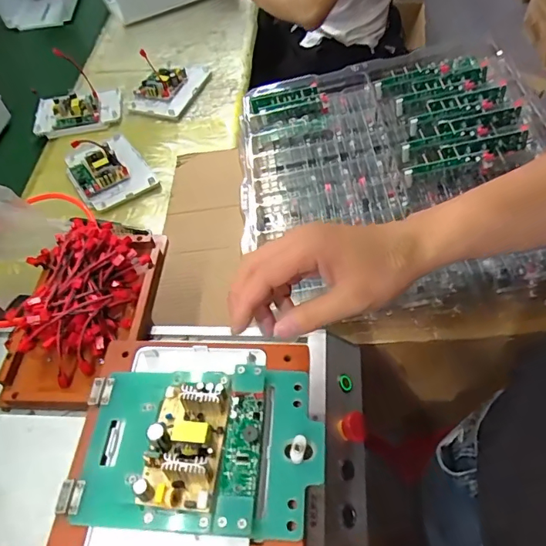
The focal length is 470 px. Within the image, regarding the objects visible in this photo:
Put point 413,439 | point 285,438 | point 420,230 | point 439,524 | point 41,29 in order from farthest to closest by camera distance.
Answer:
point 41,29, point 413,439, point 439,524, point 285,438, point 420,230

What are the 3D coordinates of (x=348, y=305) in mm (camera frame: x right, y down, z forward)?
(53, 22, 328)

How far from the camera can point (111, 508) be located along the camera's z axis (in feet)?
1.23

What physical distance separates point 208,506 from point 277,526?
0.180 ft

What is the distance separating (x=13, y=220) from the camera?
2.244 ft

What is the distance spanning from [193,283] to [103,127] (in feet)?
1.67

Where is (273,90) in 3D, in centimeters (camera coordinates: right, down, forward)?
(0.1, -27.1, 69.6)

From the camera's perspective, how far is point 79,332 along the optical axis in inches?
20.27

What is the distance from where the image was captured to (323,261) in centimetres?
33.1

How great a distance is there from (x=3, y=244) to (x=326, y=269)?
1.844ft

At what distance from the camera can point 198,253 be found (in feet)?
2.45

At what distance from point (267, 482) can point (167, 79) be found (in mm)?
927

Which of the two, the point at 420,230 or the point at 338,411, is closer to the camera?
the point at 420,230

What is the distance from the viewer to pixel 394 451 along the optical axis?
3.076 feet

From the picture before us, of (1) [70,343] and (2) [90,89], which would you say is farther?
(2) [90,89]

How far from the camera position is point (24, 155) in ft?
3.65

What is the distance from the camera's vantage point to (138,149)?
37.19 inches

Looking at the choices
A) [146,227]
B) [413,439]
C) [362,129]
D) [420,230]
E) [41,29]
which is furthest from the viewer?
[41,29]

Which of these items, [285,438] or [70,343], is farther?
[70,343]

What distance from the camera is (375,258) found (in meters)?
0.33

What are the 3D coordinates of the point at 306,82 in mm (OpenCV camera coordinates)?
(49, -278, 683)

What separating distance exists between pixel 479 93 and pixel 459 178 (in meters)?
0.13
